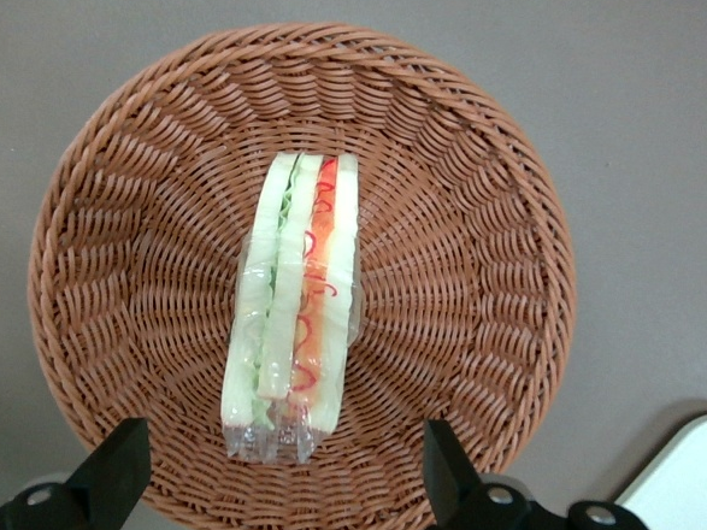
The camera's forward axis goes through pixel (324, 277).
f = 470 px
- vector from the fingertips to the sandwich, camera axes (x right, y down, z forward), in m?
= (-0.001, -0.039, 0.031)
